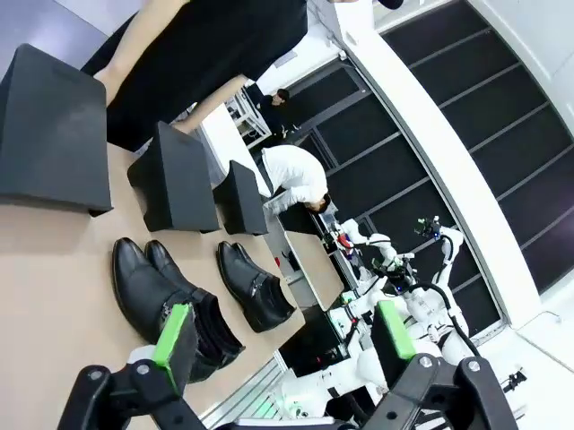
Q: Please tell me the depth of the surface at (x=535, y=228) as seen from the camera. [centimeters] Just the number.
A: 353.0
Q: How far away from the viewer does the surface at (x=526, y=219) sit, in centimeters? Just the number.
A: 360.1
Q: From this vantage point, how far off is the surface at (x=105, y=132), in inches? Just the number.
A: 19.5
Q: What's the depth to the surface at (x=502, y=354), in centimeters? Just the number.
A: 300.2
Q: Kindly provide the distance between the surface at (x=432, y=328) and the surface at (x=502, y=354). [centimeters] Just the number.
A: 300.7
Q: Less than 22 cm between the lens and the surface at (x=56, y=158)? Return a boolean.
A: false
